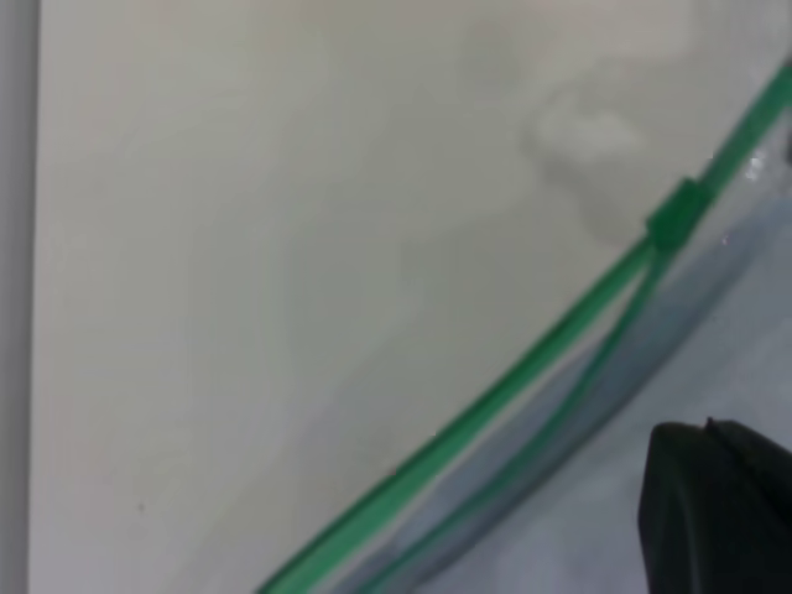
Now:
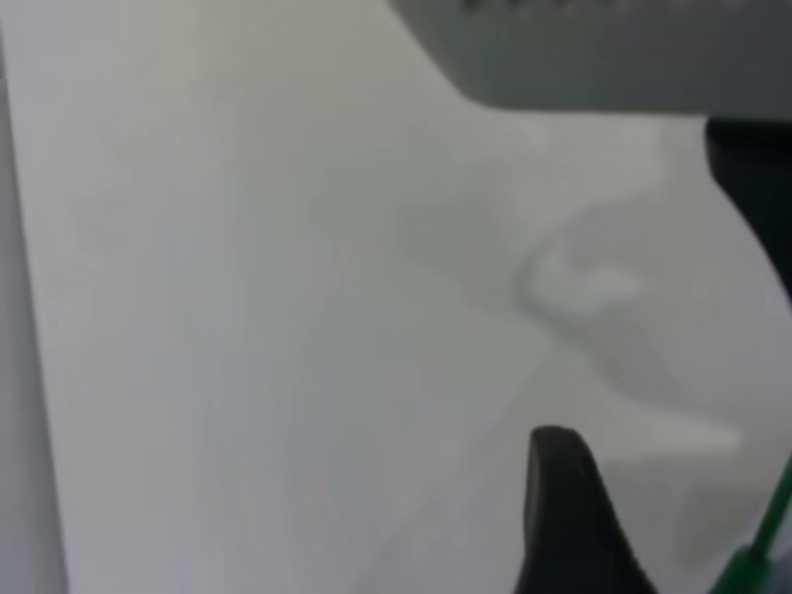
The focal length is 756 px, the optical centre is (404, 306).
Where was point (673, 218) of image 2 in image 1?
[708, 98]
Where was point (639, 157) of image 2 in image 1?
[681, 38]
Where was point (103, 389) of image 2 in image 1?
[98, 227]
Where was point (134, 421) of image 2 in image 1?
[127, 260]
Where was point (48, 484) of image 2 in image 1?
[28, 317]
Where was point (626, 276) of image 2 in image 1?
[654, 150]
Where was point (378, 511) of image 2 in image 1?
[372, 361]
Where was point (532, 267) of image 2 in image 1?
[560, 137]
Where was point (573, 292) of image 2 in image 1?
[599, 163]
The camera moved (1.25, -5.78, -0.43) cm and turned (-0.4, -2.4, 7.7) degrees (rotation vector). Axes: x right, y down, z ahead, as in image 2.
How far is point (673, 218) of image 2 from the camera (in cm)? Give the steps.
Same point in image 1: (708, 98)
Lens distortion: small
Without the rotation = (708, 98) rotated by (0.4, 2.4, -7.7) degrees = (714, 47)
Shift in y = 47 − 218 = -171 px
Pixels from centre = 47 − 306 = -259 px
Depth = (focal length × move down − pixels from centre × move ahead) / shift = (756 × (-5.78) − (-259) × (-0.43)) / (-171) = (-4369.68 − 111.37) / (-171) = -4481.05 / (-171) = 26.2 cm
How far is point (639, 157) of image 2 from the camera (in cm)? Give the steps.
Same point in image 1: (681, 38)
Lens distortion: small
Without the rotation = (681, 38) rotated by (0.4, 2.4, -7.7) degrees = (678, -10)
Shift in y = -10 − 157 = -167 px
Pixels from centre = -10 − 306 = -316 px
Depth = (focal length × move down − pixels from centre × move ahead) / shift = (756 × (-5.78) − (-316) × (-0.43)) / (-167) = (-4369.68 − 135.88) / (-167) = -4505.56 / (-167) = 27.0 cm
